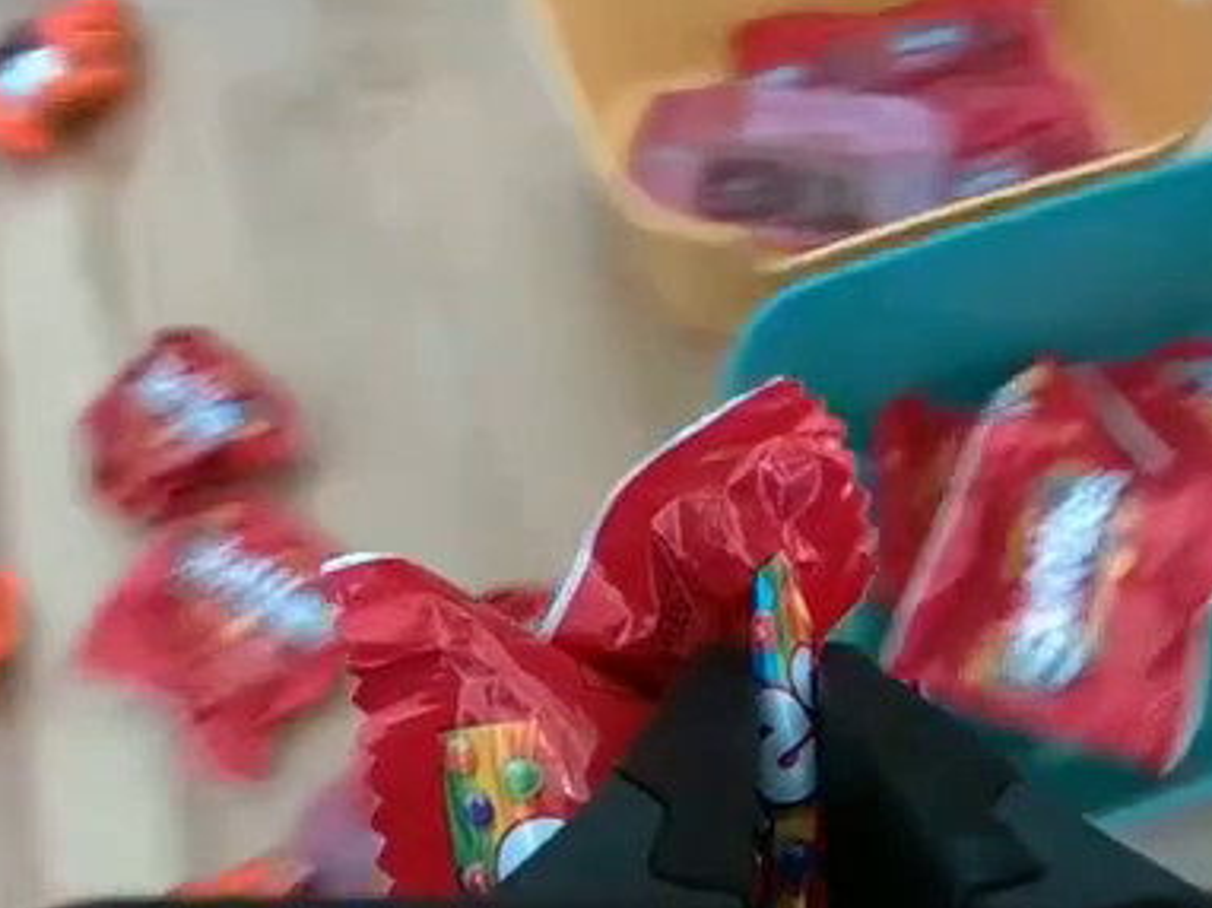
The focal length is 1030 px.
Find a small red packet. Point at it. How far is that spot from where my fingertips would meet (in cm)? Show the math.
Where the fingertips would meet: pixel (779, 668), depth ≈ 10.9 cm
Small red packet: pixel (191, 427), depth ≈ 31.7 cm
Ahead = object depth - fingertip depth = 31.7 - 10.9 = 20.8 cm
Right of the fingertips ≈ -16.2 cm
Down from the fingertips ≈ -3.9 cm
Straight-line distance = √(ahead² + right² + down²) = √(20.8² + (-16.2)² + (-3.9)²) = 26.7 cm
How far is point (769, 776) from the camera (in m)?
0.087
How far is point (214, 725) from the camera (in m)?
0.290
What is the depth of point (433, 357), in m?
0.346
